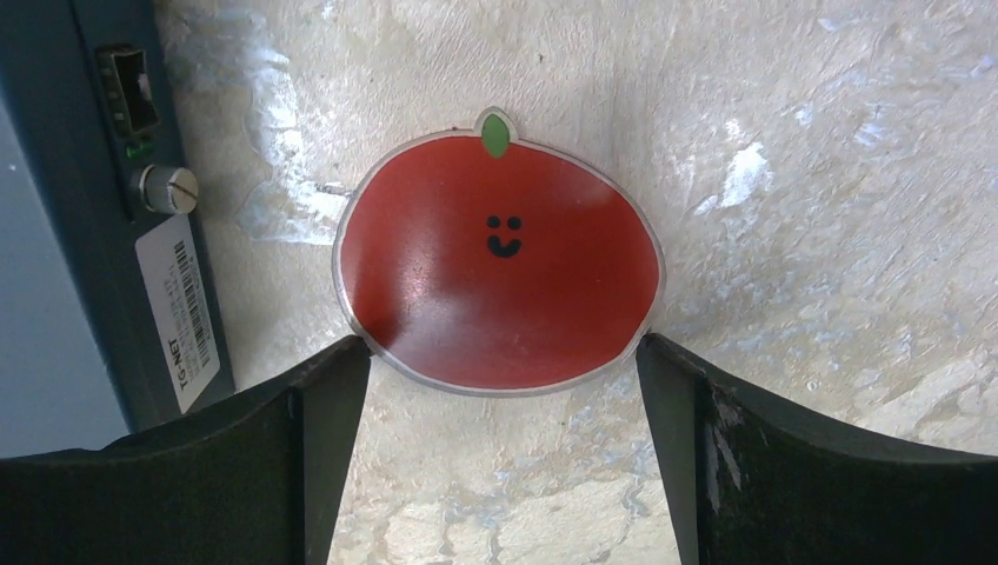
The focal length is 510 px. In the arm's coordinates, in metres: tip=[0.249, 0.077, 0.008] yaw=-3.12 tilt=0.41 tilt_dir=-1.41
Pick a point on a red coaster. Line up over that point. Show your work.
Red coaster: pixel (500, 267)
Where the gripper would land: (503, 343)
Error right in the picture ≈ 0.001 m
Error up in the picture ≈ 0.026 m
Picture right, in the arm's axes = (cos(yaw), sin(yaw)) = (cos(-3.12), sin(-3.12)) = (-1.000, -0.022)
Picture up, in the arm's axes = (-sin(yaw), cos(yaw)) = (0.022, -1.000)
Move = error right × picture right + error up × picture up = 0.001 × (-1.000, -0.022) + 0.026 × (0.022, -1.000) = (0.000, -0.026) m
Target = tip + move = (0.249, 0.077) + (0.000, -0.026) = (0.249, 0.051) m
Distance to move = √(0.000² + (-0.026)²) = 0.026 m
Lined up before the move (within 0.02 m)? 0.026 ≥ 0.02, so no
